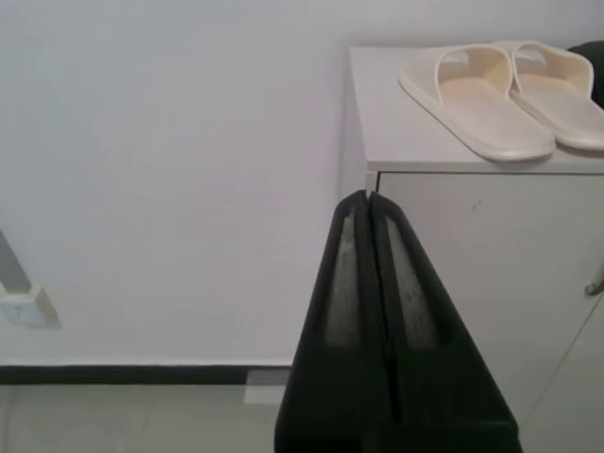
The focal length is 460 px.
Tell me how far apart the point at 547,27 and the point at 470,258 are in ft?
0.930

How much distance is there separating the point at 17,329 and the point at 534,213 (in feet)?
2.441

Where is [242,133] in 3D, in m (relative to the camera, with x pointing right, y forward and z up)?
(-0.067, 0.511, 0.104)

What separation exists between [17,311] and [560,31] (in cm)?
77.3

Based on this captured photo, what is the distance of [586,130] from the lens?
0.281 meters

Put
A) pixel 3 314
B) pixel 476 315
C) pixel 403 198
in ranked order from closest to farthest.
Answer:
pixel 403 198, pixel 476 315, pixel 3 314

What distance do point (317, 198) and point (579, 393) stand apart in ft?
1.181

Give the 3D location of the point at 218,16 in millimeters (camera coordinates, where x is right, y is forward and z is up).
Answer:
(-80, 437, 201)

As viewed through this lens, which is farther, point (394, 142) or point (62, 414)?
point (62, 414)

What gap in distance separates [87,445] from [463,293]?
0.670 metres

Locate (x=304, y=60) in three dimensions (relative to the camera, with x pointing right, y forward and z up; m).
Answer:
(0.003, 0.462, 0.169)

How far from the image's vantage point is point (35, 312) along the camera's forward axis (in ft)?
2.191

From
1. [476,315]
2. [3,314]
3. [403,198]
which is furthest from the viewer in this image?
[3,314]

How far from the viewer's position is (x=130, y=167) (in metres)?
0.538

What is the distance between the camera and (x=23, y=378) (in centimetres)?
78.7

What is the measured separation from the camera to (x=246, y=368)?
2.545ft

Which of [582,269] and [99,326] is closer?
[582,269]

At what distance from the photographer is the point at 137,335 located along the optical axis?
727mm

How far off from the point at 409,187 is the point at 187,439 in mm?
636

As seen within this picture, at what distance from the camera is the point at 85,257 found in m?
0.623

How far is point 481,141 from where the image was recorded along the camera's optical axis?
0.277 meters

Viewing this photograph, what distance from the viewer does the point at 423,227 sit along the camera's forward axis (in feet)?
1.002

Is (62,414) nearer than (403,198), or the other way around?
(403,198)
